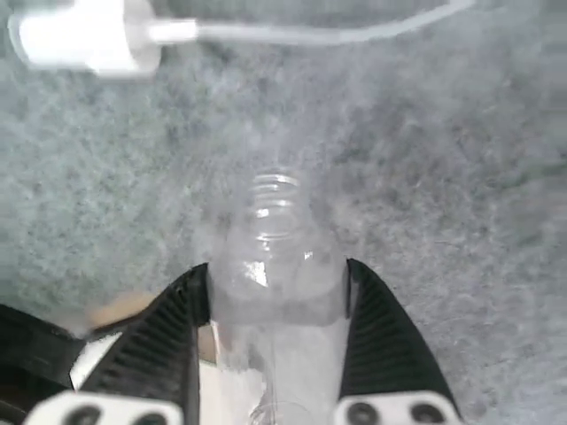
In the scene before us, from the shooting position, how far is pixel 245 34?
141 millimetres

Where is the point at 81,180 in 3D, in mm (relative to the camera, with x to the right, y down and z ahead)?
(-90, -14, 172)

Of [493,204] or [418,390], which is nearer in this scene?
[418,390]

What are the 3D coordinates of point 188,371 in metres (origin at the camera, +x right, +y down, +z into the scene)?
(-0.023, 0.036, 0.091)

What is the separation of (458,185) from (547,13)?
0.066 metres

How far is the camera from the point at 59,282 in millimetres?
199

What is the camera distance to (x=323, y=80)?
14.7 cm

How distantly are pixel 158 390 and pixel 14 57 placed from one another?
13.7cm

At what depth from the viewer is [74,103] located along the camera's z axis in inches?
6.11

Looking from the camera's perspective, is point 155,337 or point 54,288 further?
point 54,288

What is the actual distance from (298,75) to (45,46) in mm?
83

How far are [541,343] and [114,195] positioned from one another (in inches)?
8.67

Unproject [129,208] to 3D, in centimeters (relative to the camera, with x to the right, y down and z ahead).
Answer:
(-7.2, -0.2, 17.7)

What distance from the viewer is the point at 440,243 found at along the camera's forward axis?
0.179 m

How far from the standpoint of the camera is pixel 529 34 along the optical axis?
0.449 feet

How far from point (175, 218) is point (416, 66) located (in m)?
0.117

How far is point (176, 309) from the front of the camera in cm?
11.0

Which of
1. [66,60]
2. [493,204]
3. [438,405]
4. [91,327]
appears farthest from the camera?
[91,327]

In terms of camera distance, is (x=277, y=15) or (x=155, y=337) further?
(x=277, y=15)

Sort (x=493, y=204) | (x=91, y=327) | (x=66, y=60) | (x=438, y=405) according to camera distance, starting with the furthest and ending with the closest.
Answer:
(x=91, y=327) → (x=493, y=204) → (x=66, y=60) → (x=438, y=405)

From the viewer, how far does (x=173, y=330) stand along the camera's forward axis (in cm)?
10.2

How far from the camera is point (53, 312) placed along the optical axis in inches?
8.26

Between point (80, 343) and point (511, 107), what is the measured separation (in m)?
0.235
